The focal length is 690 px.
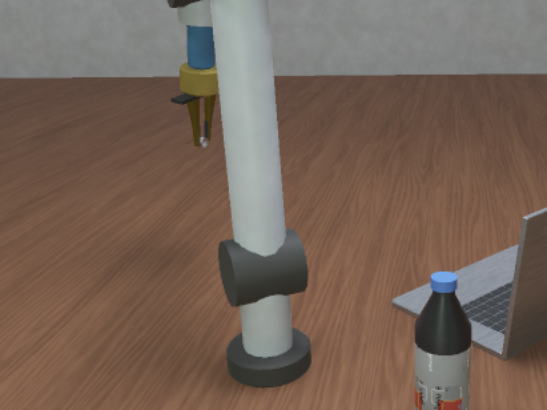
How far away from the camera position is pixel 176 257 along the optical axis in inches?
55.58

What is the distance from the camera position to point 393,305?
1.133 metres

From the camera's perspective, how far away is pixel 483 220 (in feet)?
4.882

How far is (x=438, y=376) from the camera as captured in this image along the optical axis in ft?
2.526

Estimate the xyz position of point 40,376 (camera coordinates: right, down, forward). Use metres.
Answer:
(-0.331, 0.246, 1.028)

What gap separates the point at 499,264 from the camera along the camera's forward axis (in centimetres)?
123.6

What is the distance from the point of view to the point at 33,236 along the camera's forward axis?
158.8 cm

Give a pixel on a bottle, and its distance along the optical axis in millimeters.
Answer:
(442, 365), 764 millimeters

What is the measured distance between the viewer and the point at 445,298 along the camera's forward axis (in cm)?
75.9

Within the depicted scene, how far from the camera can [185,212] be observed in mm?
1676
